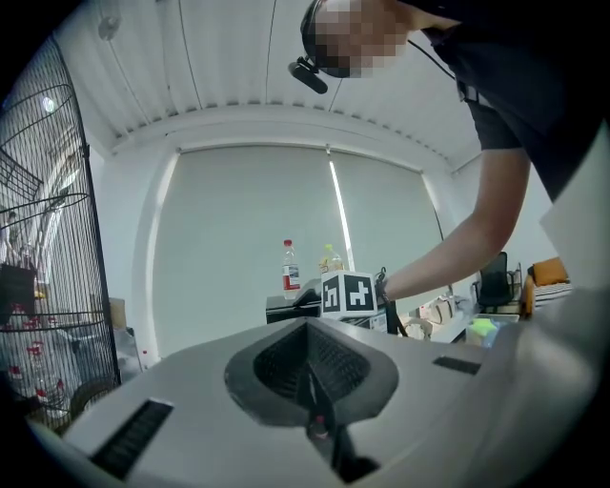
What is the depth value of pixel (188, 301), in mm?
933 millimetres.
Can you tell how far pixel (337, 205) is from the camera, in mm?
1363 millimetres.
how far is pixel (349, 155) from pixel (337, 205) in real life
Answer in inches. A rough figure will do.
31 inches.
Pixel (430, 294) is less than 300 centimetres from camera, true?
Yes.
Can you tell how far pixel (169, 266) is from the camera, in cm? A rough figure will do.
95 centimetres.
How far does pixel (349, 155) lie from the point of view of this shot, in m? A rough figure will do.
1.57 metres.
